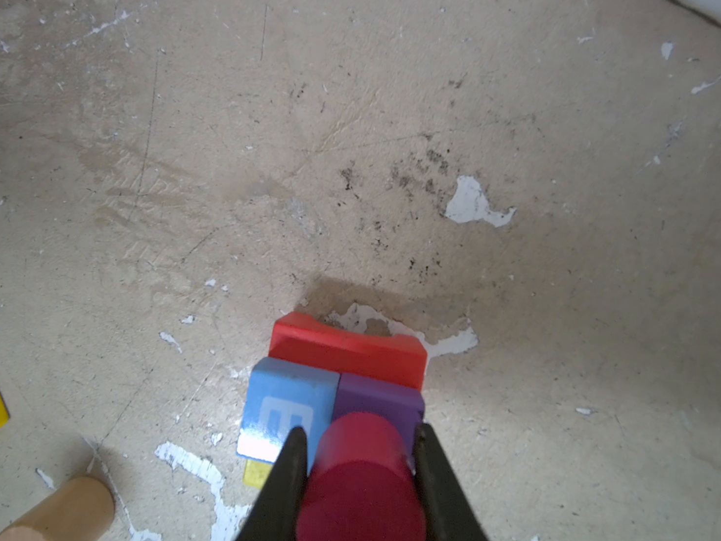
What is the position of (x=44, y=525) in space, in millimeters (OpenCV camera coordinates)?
(-128, 97, 135)

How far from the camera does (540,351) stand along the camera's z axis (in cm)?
15.5

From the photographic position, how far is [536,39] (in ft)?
0.503

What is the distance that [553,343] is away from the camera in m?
0.155

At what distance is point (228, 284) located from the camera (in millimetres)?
158

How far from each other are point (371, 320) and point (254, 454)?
7.0 cm

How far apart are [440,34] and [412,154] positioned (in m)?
0.055

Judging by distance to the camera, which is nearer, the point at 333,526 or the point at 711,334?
the point at 333,526

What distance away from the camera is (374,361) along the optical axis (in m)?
0.127

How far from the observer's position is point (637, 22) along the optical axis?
0.152 metres

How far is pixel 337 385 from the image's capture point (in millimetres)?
116

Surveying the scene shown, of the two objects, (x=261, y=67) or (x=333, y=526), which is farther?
(x=261, y=67)

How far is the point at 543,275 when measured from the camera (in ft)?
0.507

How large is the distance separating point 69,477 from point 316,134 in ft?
0.646

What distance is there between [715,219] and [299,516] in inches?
8.04

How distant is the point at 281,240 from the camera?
157 millimetres

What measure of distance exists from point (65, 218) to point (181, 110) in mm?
76

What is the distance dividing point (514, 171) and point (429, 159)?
0.040 m

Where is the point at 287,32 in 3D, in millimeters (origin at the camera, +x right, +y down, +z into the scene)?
(-35, -108, 156)

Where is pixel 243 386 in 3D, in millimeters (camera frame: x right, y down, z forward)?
(-56, 52, 159)

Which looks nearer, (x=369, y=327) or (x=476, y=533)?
(x=476, y=533)
